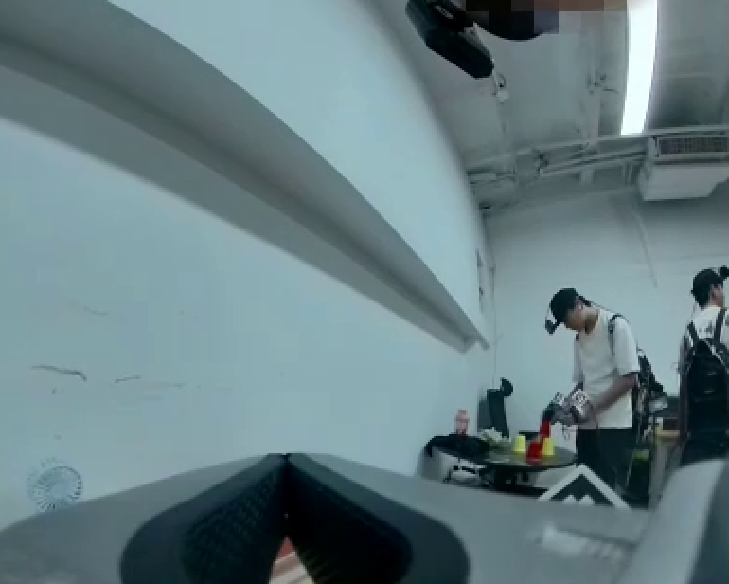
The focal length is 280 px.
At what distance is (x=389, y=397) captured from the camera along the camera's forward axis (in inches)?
44.42

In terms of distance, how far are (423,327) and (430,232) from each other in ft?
1.767

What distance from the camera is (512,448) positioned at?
4.554ft

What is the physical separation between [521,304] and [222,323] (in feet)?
10.594

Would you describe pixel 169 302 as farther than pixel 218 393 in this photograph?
No

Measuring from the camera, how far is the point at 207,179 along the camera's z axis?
0.494m

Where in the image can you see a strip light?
[642,61]

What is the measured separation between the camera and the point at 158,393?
1.190 ft

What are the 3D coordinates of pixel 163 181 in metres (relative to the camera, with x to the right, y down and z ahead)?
(-0.345, -0.209, 0.408)

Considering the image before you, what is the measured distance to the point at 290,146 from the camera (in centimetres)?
53.9

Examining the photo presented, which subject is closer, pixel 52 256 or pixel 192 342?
pixel 52 256

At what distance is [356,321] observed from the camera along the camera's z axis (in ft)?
3.128

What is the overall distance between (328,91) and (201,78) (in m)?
0.363

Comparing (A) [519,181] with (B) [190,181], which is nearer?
(B) [190,181]

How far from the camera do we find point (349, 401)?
0.871m

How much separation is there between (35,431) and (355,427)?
2.779 feet

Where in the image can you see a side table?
[504,461]

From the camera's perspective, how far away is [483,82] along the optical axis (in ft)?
5.926

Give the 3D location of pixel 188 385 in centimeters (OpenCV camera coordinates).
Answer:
(-29.9, 16.7, 41.5)
